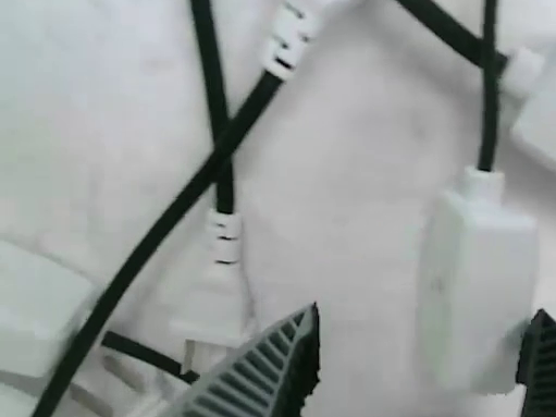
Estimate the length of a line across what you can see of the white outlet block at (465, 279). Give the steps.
Real span ~ 3.1 cm
Edges: (418, 273), (535, 288)
Apparent span = sqrt((535 - 418)**2 + (288 - 273)**2) = 118 px
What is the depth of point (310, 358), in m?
0.116
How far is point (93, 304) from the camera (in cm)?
13.8
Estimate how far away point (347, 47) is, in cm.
10.9
